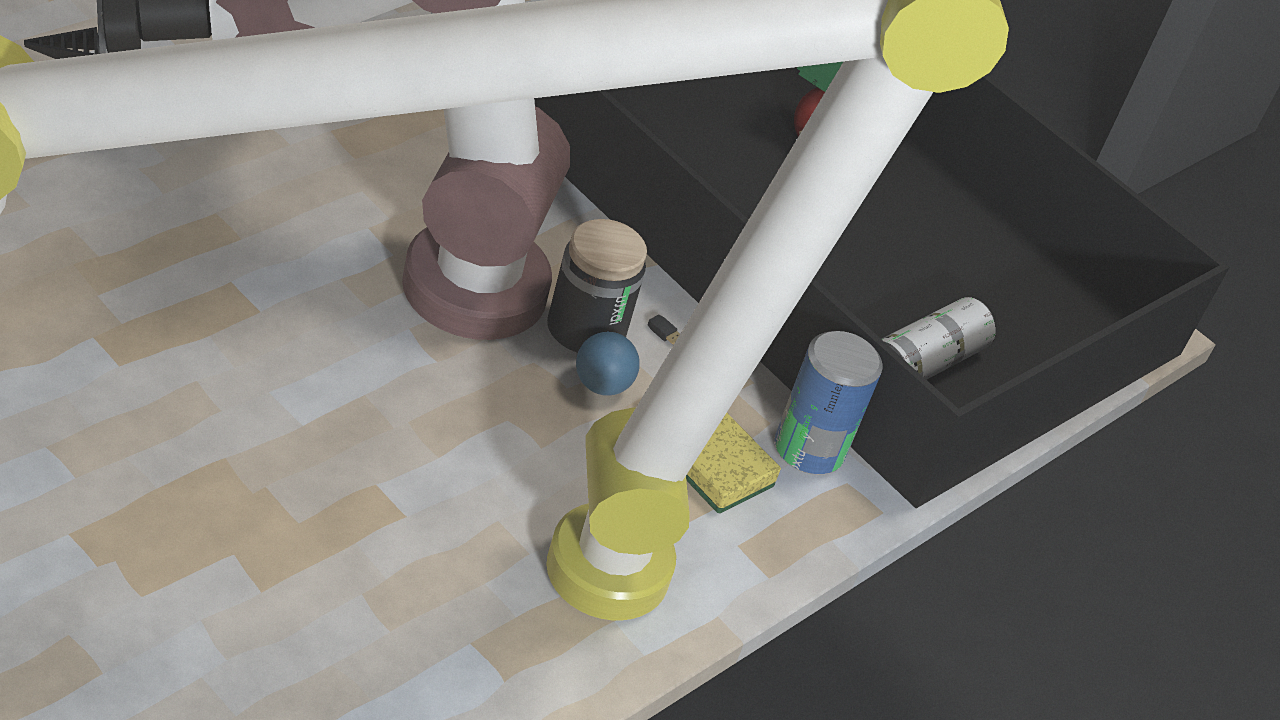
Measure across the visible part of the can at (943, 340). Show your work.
Actual span ≈ 5.1 cm
Edges: (930, 314), (955, 363)
Span in the image = sqrt((955 - 930)^2 + (363 - 314)^2) = 55 px
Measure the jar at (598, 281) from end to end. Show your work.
Actual span ≈ 11.1 cm
Edges: (584, 341), (614, 221)
Span in the image = sqrt((614 - 584)^2 + (341 - 221)^2) = 124 px
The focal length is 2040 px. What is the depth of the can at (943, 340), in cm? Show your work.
Depth = focal length * actual span / span in the image = 2040 * 5.1 / 55 = 189.2 cm
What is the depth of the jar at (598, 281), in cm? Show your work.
Depth = focal length * actual span / span in the image = 2040 * 11.1 / 124 = 182.6 cm
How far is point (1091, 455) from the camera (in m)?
2.855
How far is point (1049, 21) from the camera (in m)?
3.639
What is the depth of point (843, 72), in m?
1.326
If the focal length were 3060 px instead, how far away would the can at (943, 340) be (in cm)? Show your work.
Depth = focal length * actual span / span in the image = 3060 * 5.1 / 55 = 283.7 cm
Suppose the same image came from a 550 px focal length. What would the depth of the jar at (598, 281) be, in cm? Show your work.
Depth = focal length * actual span / span in the image = 550 * 11.1 / 124 = 49.2 cm
